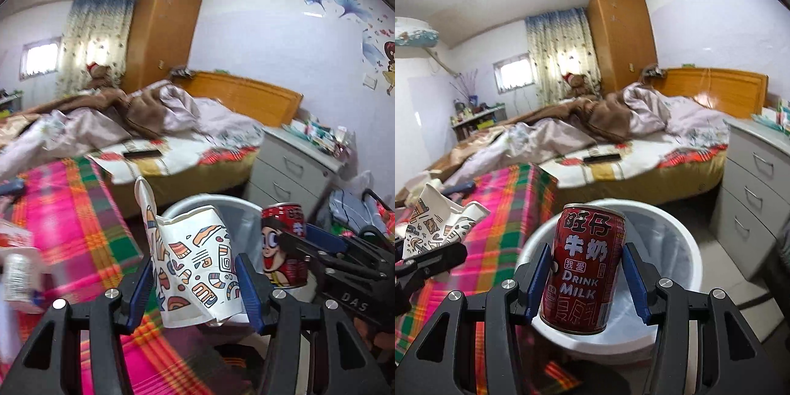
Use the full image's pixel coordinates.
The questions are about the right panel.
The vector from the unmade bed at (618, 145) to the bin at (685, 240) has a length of 702 millimeters.
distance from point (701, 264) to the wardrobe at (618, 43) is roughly 2125 millimeters
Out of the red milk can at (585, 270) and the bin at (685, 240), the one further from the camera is the bin.
